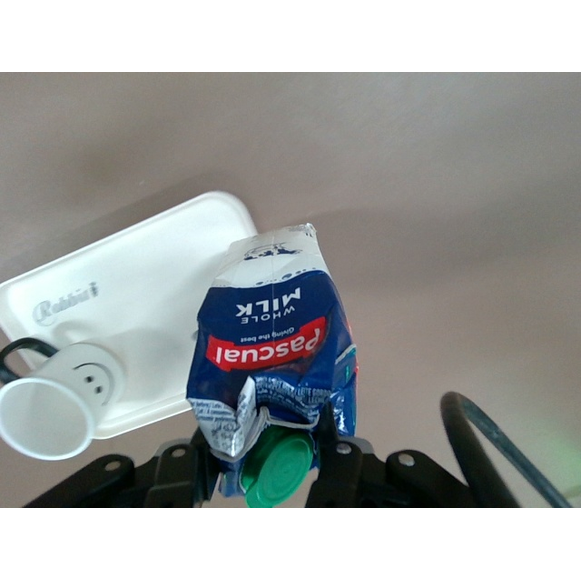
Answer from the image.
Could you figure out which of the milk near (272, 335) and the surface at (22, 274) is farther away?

the surface at (22, 274)

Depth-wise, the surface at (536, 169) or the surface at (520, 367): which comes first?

the surface at (536, 169)

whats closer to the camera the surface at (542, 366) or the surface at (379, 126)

the surface at (379, 126)

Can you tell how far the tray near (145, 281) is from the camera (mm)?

approximately 380 mm

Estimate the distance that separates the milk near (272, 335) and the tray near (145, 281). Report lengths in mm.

approximately 271 mm

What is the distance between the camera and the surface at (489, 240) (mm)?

approximately 376 mm

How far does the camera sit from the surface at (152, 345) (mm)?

approximately 404 mm

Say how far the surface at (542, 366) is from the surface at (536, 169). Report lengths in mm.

approximately 235 mm

